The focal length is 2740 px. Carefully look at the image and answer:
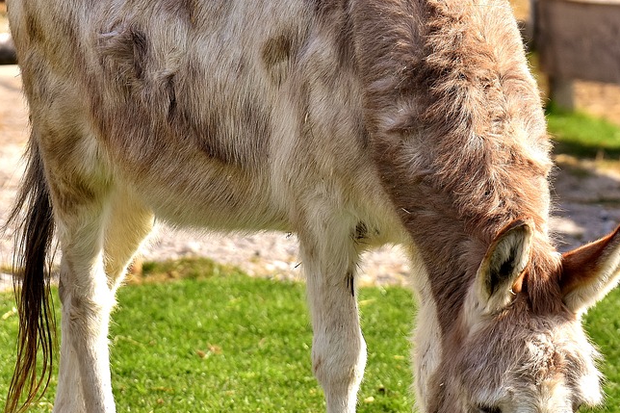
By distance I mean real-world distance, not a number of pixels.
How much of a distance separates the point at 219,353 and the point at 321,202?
14.7 ft

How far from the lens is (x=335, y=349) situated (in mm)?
8756

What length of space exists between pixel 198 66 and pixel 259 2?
0.41 metres

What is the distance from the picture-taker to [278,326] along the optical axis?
44.7ft

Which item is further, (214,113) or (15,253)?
(15,253)

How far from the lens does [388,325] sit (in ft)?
45.3

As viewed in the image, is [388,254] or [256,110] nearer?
[256,110]

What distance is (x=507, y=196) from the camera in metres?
7.76

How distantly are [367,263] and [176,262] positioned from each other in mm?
1193

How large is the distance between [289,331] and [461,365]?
20.0 ft

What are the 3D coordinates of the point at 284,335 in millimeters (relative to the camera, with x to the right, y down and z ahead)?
(-125, 634, 13499)

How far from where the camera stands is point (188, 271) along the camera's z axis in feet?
50.6

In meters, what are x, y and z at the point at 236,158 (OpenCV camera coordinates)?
(-0.25, -0.16, 9.25)

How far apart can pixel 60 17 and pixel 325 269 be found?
203 cm

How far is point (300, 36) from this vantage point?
8725mm

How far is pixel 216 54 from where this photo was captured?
30.2 feet

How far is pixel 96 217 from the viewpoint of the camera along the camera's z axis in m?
10.5

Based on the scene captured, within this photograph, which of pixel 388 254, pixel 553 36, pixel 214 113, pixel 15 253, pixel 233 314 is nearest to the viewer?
pixel 214 113

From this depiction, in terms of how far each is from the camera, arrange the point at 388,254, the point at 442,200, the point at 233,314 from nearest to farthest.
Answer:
the point at 442,200 → the point at 233,314 → the point at 388,254

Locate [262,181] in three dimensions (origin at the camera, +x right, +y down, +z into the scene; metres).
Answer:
(-0.16, -0.08, 9.16)

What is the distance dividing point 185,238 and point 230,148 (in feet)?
24.0

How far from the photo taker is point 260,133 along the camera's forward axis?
9063 millimetres

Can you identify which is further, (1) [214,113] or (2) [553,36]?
(2) [553,36]
